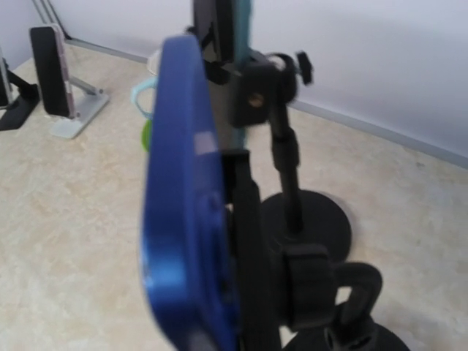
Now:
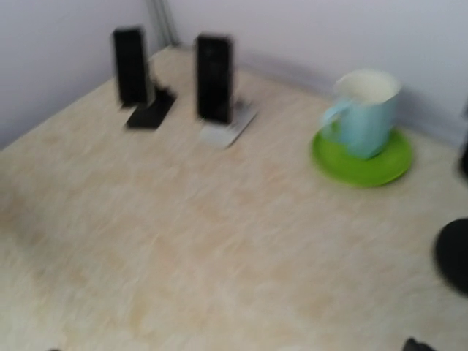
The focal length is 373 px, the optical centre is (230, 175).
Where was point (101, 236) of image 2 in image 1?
out of view
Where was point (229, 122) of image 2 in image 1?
[68, 113]
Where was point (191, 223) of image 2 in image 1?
[24, 219]
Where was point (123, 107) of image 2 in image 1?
out of view
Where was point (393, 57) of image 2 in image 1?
hidden
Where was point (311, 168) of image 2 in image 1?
[143, 151]
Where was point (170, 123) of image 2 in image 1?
[32, 121]
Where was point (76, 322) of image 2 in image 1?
out of view
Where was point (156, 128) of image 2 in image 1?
[19, 127]
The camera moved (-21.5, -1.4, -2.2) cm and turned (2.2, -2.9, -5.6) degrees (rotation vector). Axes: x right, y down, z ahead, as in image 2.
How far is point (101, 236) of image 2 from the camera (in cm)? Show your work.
Same point in image 1: out of view, so can't triangulate
Depth by eye ≈ 52.4 cm
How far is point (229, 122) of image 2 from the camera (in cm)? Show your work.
Same point in image 1: (68, 113)
Lens distortion: too large to triangulate
Depth by eye ≈ 59.6 cm
